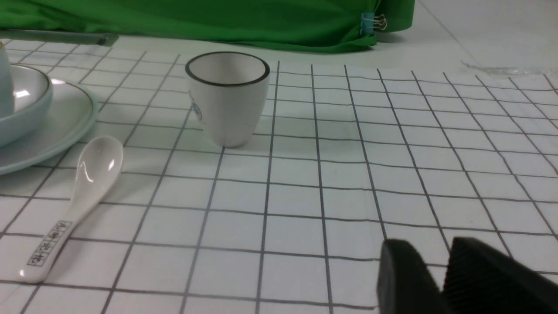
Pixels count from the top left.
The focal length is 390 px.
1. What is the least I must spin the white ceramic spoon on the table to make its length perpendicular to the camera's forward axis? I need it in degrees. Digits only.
85
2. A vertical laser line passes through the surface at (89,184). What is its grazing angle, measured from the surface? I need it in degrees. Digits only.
76
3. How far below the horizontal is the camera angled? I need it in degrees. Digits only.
36
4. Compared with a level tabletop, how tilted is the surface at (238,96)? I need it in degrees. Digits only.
83
